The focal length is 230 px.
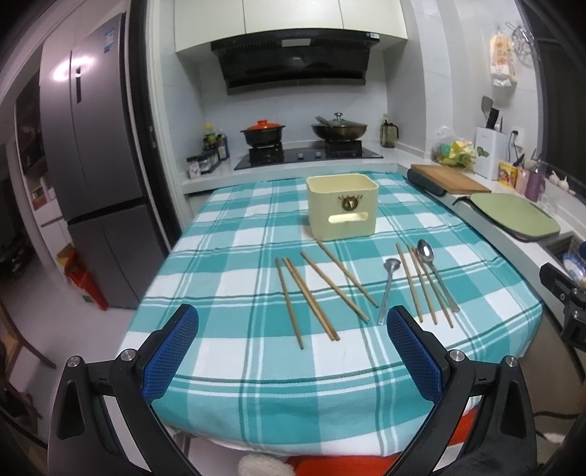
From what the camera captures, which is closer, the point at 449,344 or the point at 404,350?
the point at 404,350

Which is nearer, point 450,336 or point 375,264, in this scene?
point 450,336

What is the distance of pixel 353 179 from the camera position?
580 mm

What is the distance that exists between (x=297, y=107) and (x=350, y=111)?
0.360 m

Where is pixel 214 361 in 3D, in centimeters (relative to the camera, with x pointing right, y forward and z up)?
(-11.3, 28.6, -17.5)

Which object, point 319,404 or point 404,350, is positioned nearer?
point 404,350

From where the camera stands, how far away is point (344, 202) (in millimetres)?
487

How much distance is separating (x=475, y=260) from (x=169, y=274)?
726mm

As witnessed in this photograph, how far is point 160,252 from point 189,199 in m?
0.340

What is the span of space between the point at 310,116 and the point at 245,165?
61.9cm

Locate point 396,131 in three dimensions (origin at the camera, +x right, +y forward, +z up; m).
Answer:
(0.684, 1.224, 0.718)

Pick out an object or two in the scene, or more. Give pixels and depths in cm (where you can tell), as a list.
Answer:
- cream utensil box [342, 207]: 49.3 cm
- fridge [95, 176]
- teal checked tablecloth [234, 359]: 29.0 cm

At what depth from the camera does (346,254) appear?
1.598 feet

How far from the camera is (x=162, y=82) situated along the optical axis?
0.696 m

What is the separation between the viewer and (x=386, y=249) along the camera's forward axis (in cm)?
48.6

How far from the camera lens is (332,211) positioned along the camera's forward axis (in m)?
0.497

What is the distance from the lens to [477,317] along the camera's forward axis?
0.279m

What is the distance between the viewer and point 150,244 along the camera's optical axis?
104.7cm
